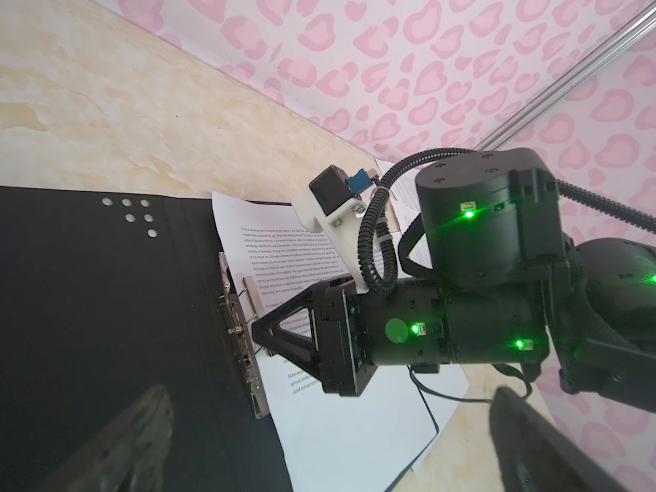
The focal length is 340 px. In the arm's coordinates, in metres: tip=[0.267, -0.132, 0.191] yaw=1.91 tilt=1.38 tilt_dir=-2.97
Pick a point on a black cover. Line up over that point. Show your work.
Black cover: at (31, 310)
Where the gripper would land: below the picture
Offset right in the picture ≈ -0.087 m
Offset up in the picture ≈ 0.086 m
Picture right, in the arm's axes = (cos(yaw), sin(yaw)) = (cos(1.91), sin(1.91)) = (-0.333, 0.943)
Picture up, in the arm's axes = (-sin(yaw), cos(yaw)) = (-0.943, -0.333)
Move = offset right × picture right + offset up × picture up = -0.087 × (-0.333, 0.943) + 0.086 × (-0.943, -0.333) = (-0.052, -0.111) m
Target = tip + move = (0.267, -0.132) + (-0.052, -0.111) = (0.215, -0.243) m
Length of the move = √((-0.052)² + (-0.111)²) = 0.123 m
Lined up to begin with (within 0.02 m)? 0.123 ≥ 0.02, so no
